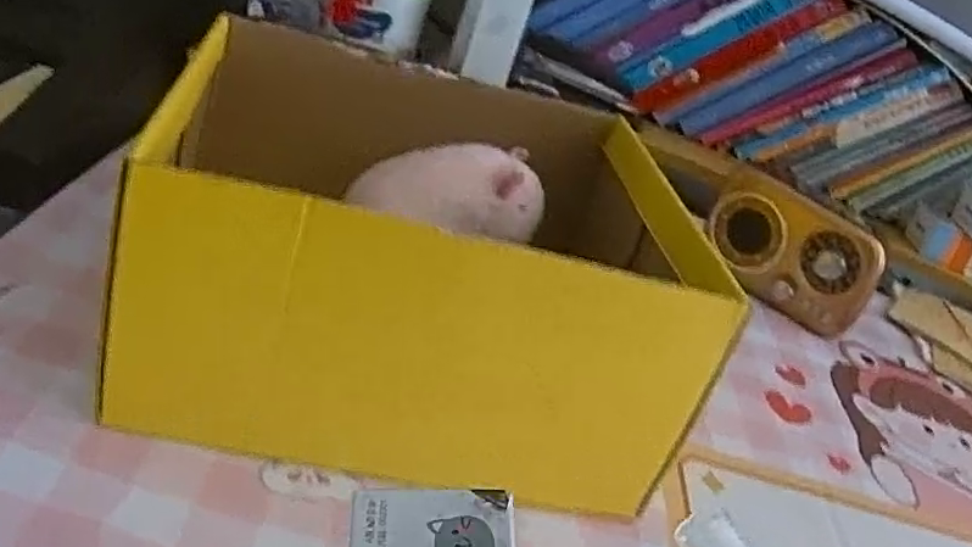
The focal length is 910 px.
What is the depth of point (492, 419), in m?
0.359
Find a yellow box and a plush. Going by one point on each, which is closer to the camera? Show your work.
Yellow box: at (277, 319), depth ≈ 32.6 cm
Plush: at (467, 187), depth ≈ 45.2 cm
Comparison: 32.6 < 45.2
Closer: yellow box
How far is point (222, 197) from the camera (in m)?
0.298
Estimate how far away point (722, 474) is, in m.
0.457
